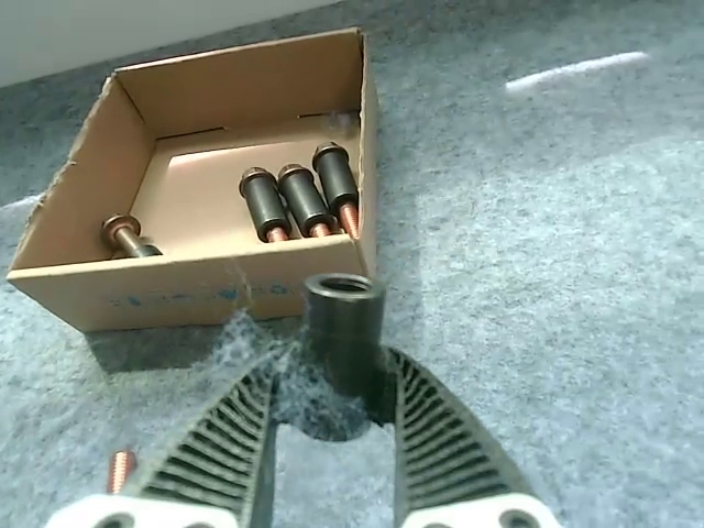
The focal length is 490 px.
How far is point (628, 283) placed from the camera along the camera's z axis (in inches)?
8.38

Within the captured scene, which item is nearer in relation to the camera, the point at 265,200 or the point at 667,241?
the point at 667,241

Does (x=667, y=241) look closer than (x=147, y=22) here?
Yes

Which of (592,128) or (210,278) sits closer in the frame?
(210,278)

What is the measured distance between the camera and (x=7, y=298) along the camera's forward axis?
277 mm

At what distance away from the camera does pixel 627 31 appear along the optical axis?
31.5 cm

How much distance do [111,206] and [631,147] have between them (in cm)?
28.4

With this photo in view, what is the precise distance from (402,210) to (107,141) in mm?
175

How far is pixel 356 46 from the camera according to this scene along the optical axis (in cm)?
27.9

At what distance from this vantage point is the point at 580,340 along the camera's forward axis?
202 mm

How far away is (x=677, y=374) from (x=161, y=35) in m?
0.434

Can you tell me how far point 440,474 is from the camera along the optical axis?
3.38 inches

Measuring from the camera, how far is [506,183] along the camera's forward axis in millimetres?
259

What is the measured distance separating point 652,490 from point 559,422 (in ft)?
0.115

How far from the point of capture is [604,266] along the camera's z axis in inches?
8.66

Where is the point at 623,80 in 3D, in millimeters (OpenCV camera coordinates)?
(150, -107, 289)

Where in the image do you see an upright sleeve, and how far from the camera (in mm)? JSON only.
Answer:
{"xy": [343, 323], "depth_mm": 104}

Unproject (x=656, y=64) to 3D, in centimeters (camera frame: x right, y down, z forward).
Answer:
(17.1, -11.8, 29.2)
